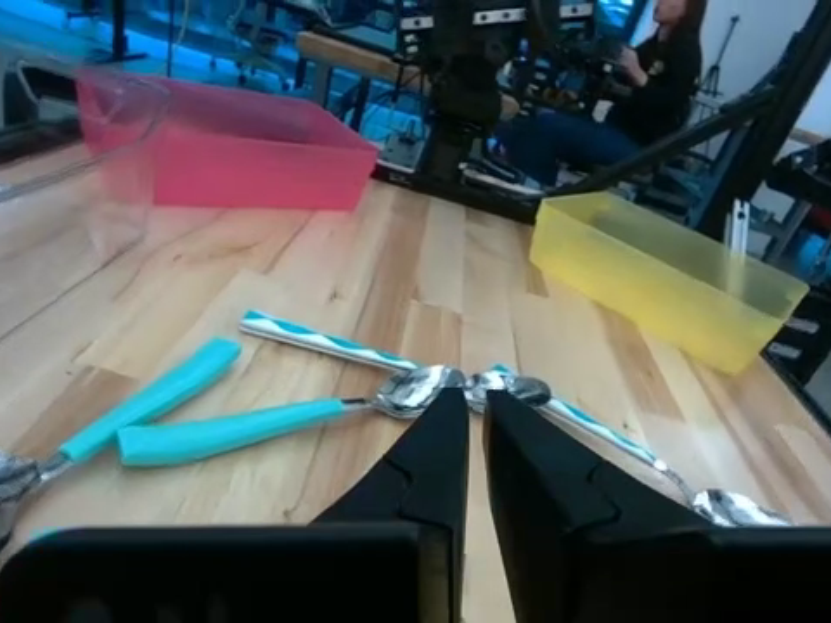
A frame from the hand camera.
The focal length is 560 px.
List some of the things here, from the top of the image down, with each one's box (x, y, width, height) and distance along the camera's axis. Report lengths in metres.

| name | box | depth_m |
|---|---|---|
| pink plastic bin | [144, 78, 233, 133] | 0.470 |
| yellow plastic bin | [531, 194, 277, 180] | 0.508 |
| teal handled spoon | [118, 365, 348, 102] | 0.331 |

